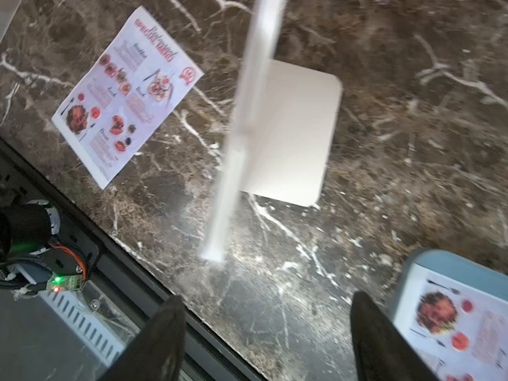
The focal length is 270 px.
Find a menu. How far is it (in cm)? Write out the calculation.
Position in the image: (142, 75)
Opposite edges: (74, 151), (172, 39)
Apparent span = sqrt((172 - 74)^2 + (151 - 39)^2) = 149 px
Real span ≈ 20.9 cm
Distance from the camera = focal length * real span / apparent span = 270 * 20.9 / 149 = 37.9 cm
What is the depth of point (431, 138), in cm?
30.0
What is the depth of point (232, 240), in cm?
34.1
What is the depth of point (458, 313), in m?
0.28
